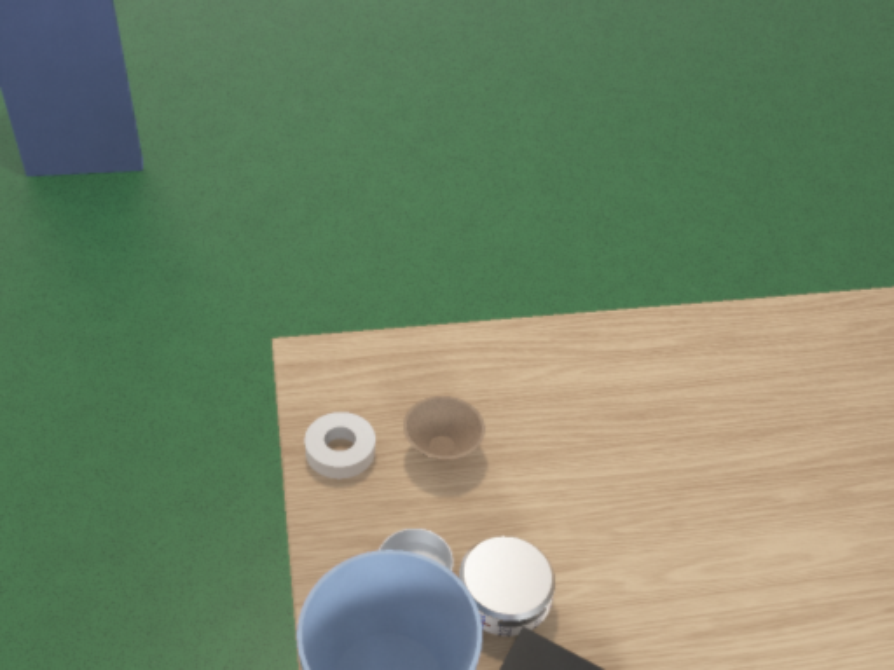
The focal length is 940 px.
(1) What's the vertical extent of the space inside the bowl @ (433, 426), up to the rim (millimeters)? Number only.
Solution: 31
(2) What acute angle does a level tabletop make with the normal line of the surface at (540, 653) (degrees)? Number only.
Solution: 90
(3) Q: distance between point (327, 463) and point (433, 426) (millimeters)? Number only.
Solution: 120
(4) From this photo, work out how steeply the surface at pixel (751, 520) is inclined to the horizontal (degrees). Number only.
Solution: 0
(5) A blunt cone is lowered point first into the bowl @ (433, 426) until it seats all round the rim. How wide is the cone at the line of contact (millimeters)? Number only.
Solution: 75
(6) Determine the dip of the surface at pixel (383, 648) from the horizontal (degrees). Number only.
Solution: 0
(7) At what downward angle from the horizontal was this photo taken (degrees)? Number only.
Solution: 44
